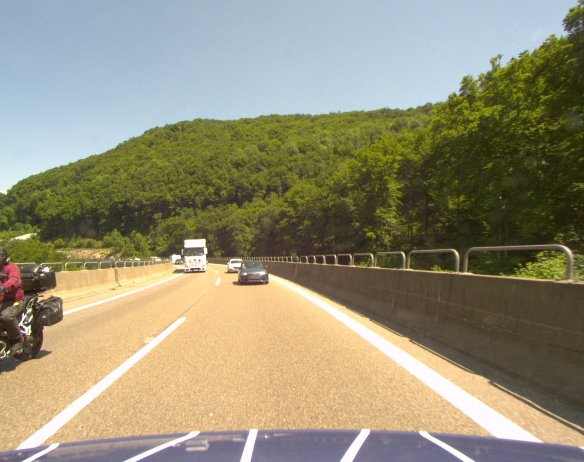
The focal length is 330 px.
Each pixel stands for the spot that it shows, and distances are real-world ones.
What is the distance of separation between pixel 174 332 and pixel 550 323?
658cm

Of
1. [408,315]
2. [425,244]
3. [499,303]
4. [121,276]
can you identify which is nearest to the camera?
[499,303]

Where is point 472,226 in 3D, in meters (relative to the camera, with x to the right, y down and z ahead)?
(37.42, -0.40, 75.81)

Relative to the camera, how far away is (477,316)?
16.2 ft

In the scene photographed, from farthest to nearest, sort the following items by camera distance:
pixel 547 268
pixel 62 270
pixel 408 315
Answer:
1. pixel 547 268
2. pixel 62 270
3. pixel 408 315

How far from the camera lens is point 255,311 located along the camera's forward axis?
389 inches

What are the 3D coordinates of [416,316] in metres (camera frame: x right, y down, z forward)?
(2.33, 1.66, 6.54)

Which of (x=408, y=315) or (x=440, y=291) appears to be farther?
(x=408, y=315)

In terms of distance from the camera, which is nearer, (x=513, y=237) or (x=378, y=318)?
(x=378, y=318)

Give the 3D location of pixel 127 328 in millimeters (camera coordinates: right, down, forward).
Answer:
(-4135, 2427, 7648)

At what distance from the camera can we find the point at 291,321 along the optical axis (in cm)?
823

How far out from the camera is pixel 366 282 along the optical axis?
9.47m

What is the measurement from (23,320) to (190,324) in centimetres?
399

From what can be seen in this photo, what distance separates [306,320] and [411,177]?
75.1 metres

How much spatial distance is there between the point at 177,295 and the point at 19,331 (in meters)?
10.6

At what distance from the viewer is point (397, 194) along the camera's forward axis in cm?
7195

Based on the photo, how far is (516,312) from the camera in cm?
427

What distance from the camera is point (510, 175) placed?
117 ft

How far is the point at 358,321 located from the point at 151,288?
1461 centimetres

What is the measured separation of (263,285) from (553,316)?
1515 centimetres

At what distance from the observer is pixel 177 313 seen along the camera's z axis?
387 inches

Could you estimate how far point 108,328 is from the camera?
7.61m

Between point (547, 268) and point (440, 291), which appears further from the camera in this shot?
point (547, 268)
